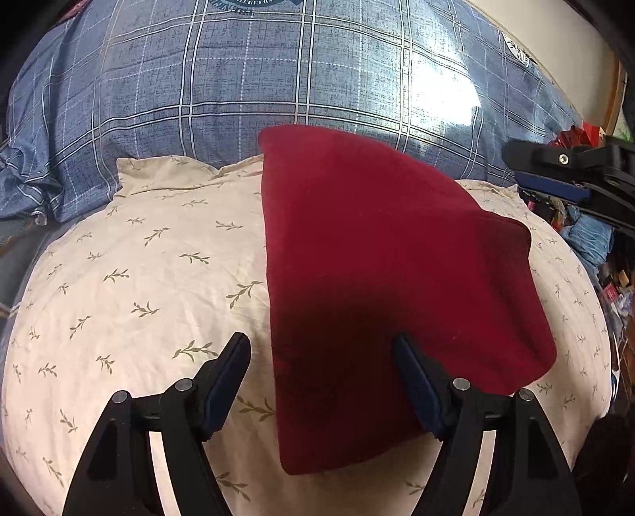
Q: distance between the surface at [251, 194] and the surface at [135, 131] (centimeters)? Tell me briefly. -> I get 19.5 centimeters.
Relative to the camera, is the surface at [135, 131] farther off than the surface at [164, 331]? (Y/N) -> Y
How much is the distance from the surface at [459, 88] to the surface at [180, 318] (centimeters)? Tell me briefly. -> About 48.4 centimeters apart.
Which one is less deep in the scene, the surface at [180, 318] or the surface at [459, 88]? Tell me briefly. -> It's the surface at [180, 318].
Relative to the camera, is the surface at [304, 475] nearer than the surface at [205, 303]? (Y/N) -> Y
